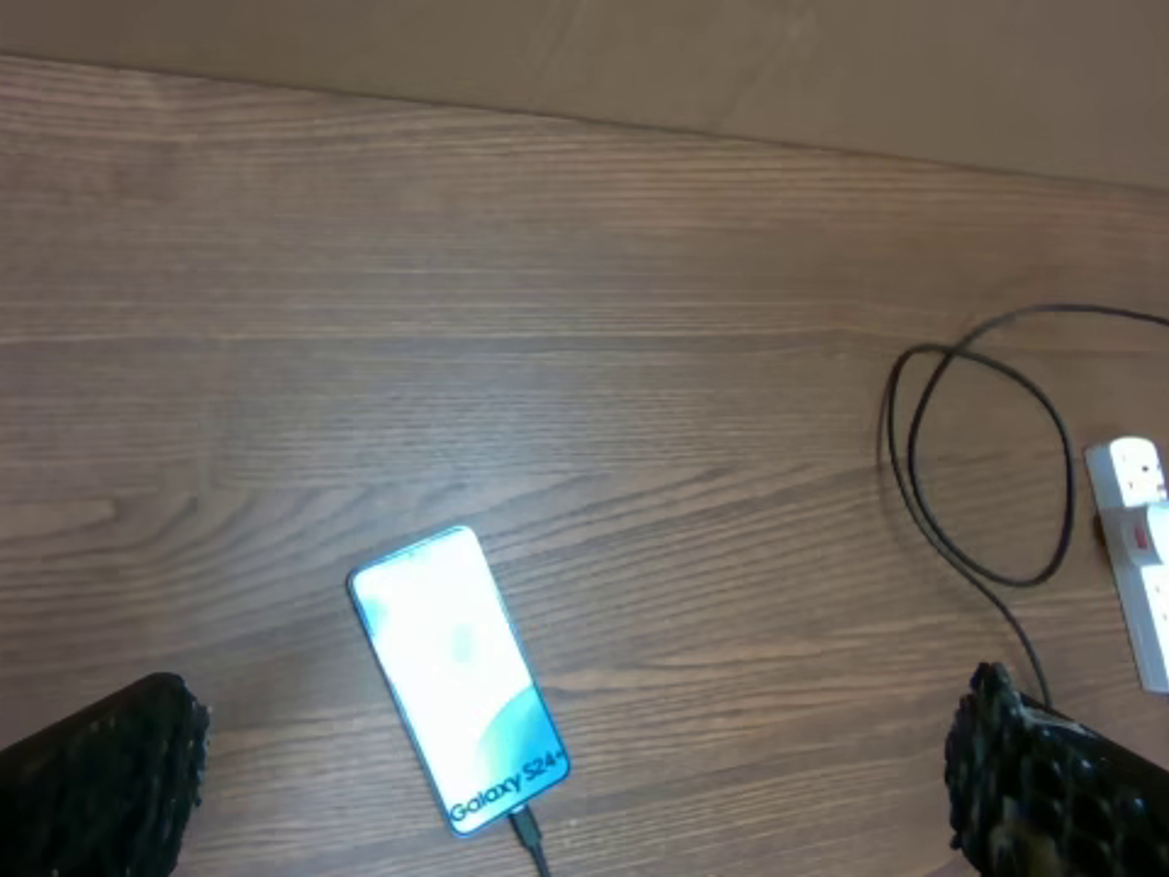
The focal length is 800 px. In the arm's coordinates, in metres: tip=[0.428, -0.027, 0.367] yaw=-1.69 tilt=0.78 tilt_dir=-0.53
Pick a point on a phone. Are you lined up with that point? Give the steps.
Phone: pixel (427, 595)
Spot straight below the gripper: (334, 655)
Gap right in the picture ≈ 0.047 m
Gap up in the picture ≈ 0.034 m
Picture right, in the arm's axes = (cos(yaw), sin(yaw)) = (cos(-1.69), sin(-1.69)) = (-0.119, -0.993)
Picture up, in the arm's axes = (-sin(yaw), cos(yaw)) = (0.993, -0.119)
Move = gap right × picture right + gap up × picture up = 0.047 × (-0.119, -0.993) + 0.034 × (0.993, -0.119) = (0.028, -0.051) m
Target = tip + move = (0.428, -0.027) + (0.028, -0.051) = (0.456, -0.078) m
Length of the move = √(0.028² + (-0.051)²) = 0.058 m
Lined up (within 0.02 m)? 0.058 ≥ 0.02, so no
